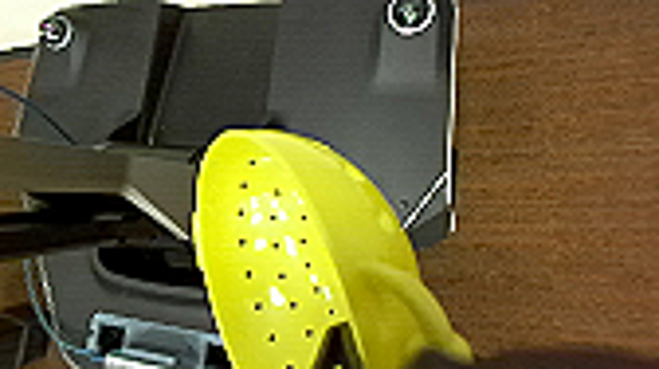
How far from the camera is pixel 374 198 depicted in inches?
5.93

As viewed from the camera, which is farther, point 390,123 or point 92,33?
point 92,33

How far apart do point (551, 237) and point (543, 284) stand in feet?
0.280

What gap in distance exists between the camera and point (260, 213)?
23.1cm

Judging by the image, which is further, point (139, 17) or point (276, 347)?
point (139, 17)

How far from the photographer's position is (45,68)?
0.561 meters

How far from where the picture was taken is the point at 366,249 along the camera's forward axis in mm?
126

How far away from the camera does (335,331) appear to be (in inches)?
4.67

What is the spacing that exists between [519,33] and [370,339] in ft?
2.399

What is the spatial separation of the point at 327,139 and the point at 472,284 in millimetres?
422

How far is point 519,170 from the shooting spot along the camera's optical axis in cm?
65.3

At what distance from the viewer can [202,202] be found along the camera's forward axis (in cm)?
20.5

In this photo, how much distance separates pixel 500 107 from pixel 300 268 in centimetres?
58.8

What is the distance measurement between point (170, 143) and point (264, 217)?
0.349 meters

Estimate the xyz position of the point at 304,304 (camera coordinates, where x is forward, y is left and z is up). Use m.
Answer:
(0.216, 0.015, -0.073)

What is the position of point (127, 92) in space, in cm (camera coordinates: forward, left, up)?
(51.7, 29.4, 13.5)

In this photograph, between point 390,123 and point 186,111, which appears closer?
point 390,123

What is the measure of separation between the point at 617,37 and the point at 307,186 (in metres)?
0.762

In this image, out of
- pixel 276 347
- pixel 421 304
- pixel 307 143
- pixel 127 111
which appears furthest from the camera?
pixel 127 111

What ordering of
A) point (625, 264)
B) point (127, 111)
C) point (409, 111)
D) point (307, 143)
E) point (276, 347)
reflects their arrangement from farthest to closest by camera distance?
point (625, 264), point (127, 111), point (409, 111), point (276, 347), point (307, 143)

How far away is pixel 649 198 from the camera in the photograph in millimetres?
597

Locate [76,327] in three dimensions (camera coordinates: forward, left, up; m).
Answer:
(0.465, 0.332, -0.189)

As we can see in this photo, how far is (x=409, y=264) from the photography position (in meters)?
0.145
